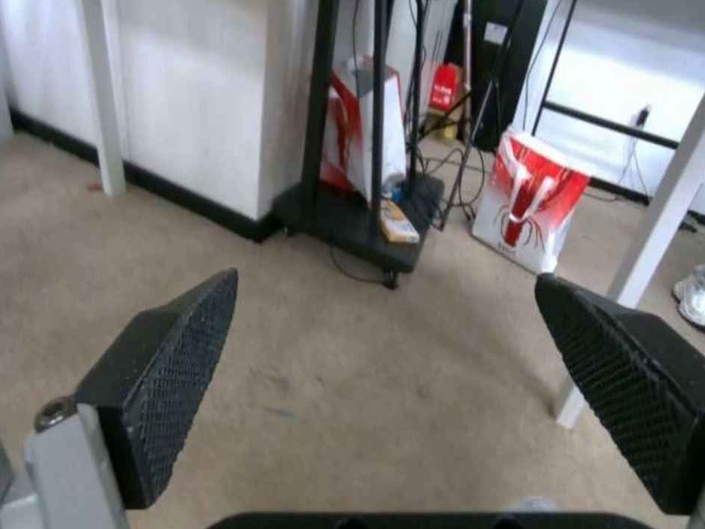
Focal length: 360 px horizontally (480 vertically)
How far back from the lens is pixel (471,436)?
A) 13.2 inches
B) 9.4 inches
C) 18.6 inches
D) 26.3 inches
D
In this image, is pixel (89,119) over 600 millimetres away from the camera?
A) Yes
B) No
A
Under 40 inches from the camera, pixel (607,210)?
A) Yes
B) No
B
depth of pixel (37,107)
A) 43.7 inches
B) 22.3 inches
A
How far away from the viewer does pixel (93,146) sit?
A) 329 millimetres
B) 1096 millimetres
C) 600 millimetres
B
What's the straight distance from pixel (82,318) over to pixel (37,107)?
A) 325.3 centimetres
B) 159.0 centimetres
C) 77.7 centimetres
C
